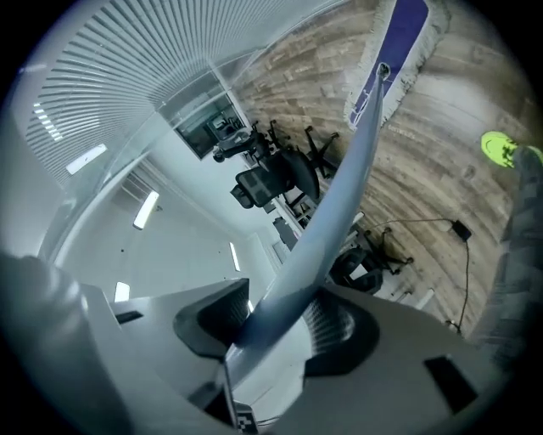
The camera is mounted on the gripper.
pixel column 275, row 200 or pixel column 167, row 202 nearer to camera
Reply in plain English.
The closer one is pixel column 275, row 200.

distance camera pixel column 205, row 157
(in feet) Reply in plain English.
Looks like 11.3 ft.

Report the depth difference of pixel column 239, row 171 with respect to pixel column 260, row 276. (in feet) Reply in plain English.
Roughly -3.4 ft.

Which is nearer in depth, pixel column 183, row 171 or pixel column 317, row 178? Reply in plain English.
Pixel column 317, row 178 is closer to the camera.

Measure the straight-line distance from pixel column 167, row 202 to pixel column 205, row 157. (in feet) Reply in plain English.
Around 6.3 ft.

